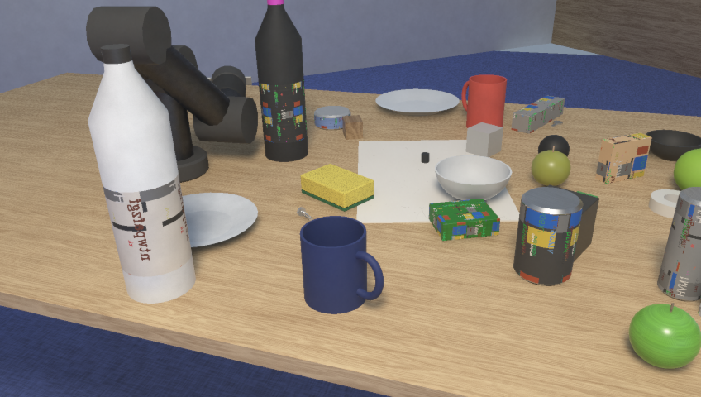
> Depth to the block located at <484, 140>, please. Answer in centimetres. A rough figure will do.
112
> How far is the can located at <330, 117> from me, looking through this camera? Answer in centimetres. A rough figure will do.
130
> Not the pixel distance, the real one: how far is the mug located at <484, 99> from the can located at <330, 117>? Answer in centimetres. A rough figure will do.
34
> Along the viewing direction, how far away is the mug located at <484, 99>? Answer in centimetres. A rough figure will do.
124
